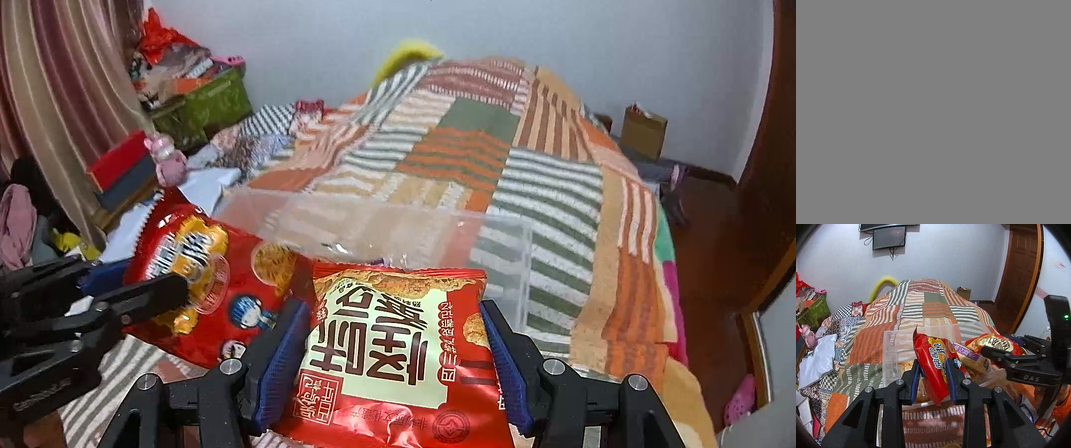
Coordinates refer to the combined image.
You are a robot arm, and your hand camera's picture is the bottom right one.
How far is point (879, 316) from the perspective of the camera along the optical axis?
0.412 meters

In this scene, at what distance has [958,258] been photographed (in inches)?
49.01

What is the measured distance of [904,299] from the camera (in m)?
0.443

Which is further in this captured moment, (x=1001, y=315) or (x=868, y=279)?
(x=1001, y=315)

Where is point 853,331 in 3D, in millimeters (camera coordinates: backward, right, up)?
(-404, -386, 16)

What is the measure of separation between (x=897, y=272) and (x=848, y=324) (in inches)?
36.07

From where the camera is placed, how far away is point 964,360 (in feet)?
0.713

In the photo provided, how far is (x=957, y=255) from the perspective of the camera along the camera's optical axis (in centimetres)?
120.2

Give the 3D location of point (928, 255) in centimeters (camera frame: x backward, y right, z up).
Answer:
(-110.5, -7.3, 105.7)

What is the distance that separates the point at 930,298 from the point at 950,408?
436mm

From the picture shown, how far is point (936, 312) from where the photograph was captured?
39.0 cm

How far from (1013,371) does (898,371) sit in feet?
0.688

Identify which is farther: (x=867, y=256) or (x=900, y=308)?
(x=867, y=256)

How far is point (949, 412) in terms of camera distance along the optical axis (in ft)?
0.545

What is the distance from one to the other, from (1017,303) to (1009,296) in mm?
241

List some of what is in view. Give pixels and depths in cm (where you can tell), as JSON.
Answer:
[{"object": "tall red snack bag", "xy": [932, 362], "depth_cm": 10.4}, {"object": "clear plastic bin", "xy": [892, 351]}]

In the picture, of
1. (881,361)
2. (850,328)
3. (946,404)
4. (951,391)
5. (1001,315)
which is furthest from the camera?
(1001,315)

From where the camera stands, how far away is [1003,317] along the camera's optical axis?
1.745 metres
